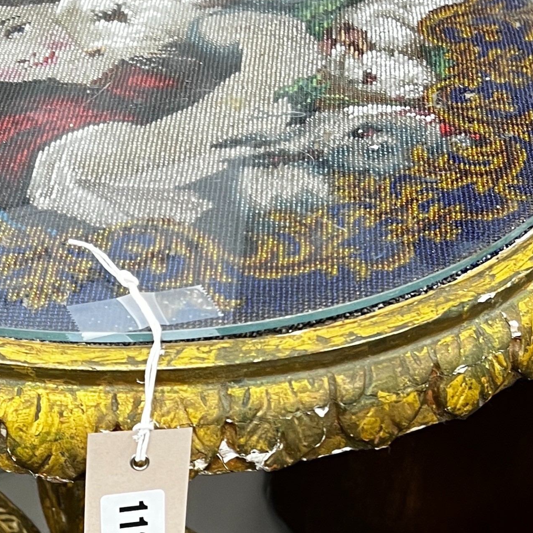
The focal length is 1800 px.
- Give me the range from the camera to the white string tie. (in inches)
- Approximately 26 inches.
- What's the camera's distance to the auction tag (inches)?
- Approximately 28 inches.
